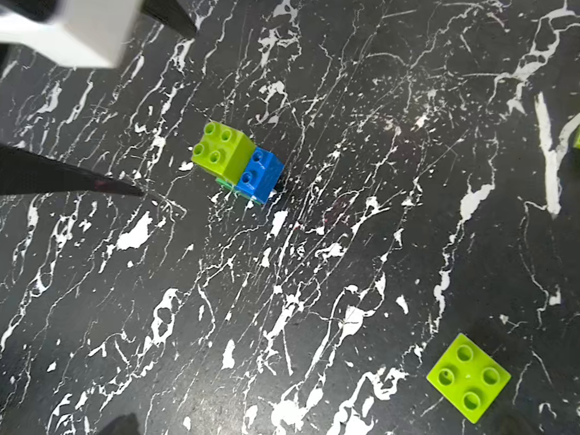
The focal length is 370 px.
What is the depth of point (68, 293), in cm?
35.1
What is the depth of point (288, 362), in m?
0.260
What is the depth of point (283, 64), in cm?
33.7
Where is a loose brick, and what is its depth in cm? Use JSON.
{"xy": [470, 378], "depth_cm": 20.1}
